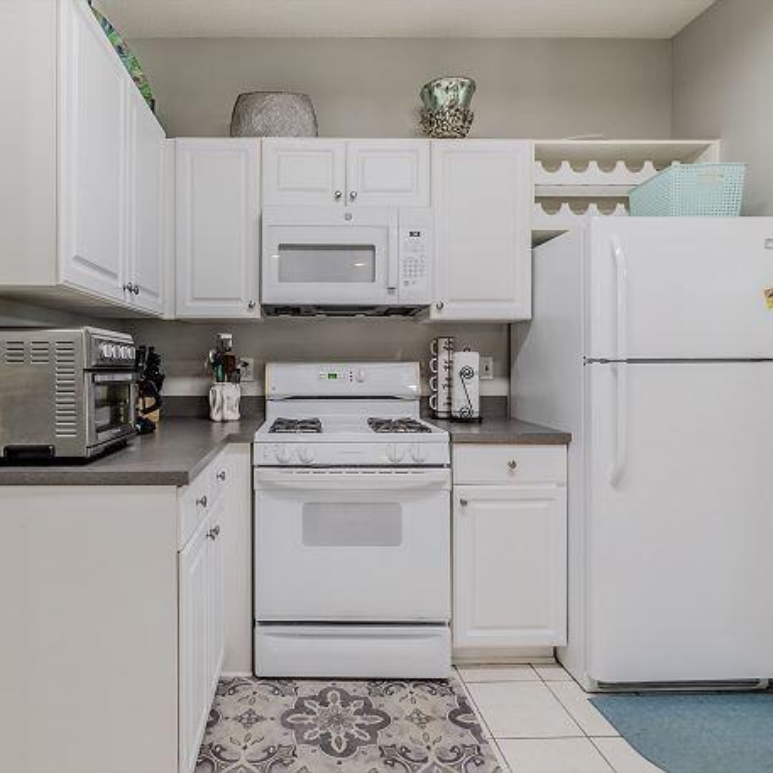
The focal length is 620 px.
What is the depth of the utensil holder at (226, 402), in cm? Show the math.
Edge pixels: (224, 382), (224, 422)
Real size ≈ 17.8 cm
Size in pixels = 422 - 382 = 40 px
Depth = focal length × real size / size in pixels = 620 × 17.8 / 40 = 275.9 cm
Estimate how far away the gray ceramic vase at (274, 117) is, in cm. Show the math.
Edge pixels: (231, 114), (316, 114)
Real size ≈ 37.0 cm
Size in pixels = 316 - 231 = 85 px
Depth = focal length × real size / size in pixels = 620 × 37.0 / 85 = 269.9 cm
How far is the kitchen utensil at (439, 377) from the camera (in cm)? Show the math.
Edge pixels: (442, 336), (438, 418)
Real size ≈ 38.0 cm
Size in pixels = √((442 - 438)² + (418 - 336)²) = 82 px
Depth = focal length × real size / size in pixels = 620 × 38.0 / 82 = 287.3 cm
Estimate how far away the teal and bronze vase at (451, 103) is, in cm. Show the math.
Edge pixels: (447, 76), (447, 138)
Real size ≈ 26.5 cm
Size in pixels = 138 - 76 = 62 px
Depth = focal length × real size / size in pixels = 620 × 26.5 / 62 = 265.0 cm
